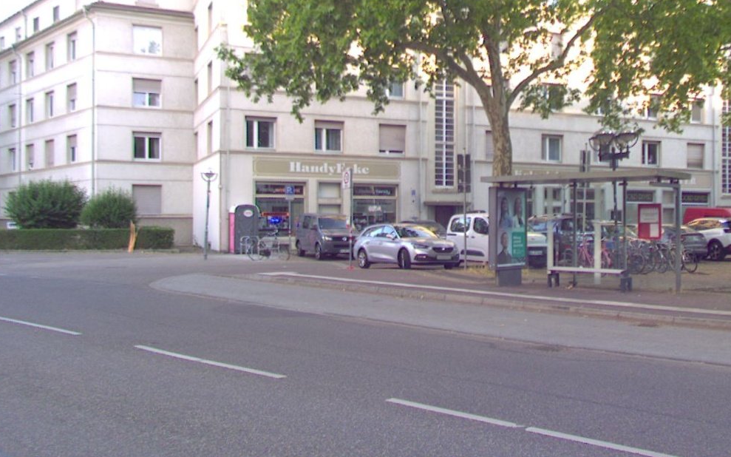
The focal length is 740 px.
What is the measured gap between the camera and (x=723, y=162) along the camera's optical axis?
48.5 meters

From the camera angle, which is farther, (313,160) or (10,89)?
(10,89)

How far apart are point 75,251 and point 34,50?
20.4 meters

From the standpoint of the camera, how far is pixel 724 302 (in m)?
13.1

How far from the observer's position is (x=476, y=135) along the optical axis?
4127 centimetres

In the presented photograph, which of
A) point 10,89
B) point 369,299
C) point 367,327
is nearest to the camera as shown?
point 367,327

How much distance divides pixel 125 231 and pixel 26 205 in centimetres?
528

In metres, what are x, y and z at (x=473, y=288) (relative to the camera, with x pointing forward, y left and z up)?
(16.92, -2.51, -1.35)

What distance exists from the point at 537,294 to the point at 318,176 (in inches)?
936

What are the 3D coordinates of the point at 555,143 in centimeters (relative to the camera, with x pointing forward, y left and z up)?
(4394, -1157, 500)

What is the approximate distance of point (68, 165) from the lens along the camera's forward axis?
4643 cm

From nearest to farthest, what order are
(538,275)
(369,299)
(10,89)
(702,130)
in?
(369,299) → (538,275) → (702,130) → (10,89)

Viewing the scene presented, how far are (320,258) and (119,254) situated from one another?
10.4 metres

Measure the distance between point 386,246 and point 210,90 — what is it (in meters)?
20.3

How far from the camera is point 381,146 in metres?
39.4

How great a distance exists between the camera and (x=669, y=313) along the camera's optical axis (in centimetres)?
1239

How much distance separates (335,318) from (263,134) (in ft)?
104

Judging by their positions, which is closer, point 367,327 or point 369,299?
point 367,327

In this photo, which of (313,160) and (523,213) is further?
(313,160)

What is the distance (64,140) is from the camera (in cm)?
4639

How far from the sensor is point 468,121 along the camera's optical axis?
41.0 meters

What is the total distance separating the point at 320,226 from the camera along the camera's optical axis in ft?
109

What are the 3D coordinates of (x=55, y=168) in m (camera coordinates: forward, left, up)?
(47.61, 19.15, 3.64)
